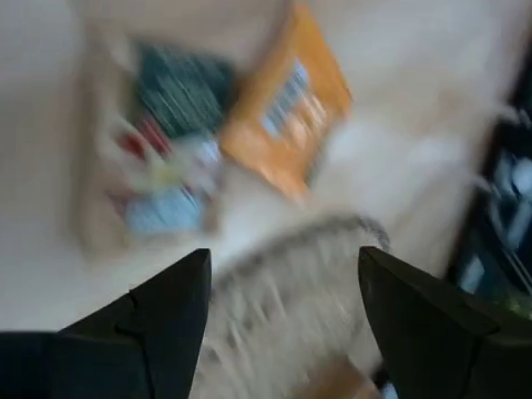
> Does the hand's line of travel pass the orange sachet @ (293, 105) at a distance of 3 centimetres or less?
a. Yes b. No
b
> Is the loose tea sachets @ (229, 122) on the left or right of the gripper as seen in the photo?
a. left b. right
a
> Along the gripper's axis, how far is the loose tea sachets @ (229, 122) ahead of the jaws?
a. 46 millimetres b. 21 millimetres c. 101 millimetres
a
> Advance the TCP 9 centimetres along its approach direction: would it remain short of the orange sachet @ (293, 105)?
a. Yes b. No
b
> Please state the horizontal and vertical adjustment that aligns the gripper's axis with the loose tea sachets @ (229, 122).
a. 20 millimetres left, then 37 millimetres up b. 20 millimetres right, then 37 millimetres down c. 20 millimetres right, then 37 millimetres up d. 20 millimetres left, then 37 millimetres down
a
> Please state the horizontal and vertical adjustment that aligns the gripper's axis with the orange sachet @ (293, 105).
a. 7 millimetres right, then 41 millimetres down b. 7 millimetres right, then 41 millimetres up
b
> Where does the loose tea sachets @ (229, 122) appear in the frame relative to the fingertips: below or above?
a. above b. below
a
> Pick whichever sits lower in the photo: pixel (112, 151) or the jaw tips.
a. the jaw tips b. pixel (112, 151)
a
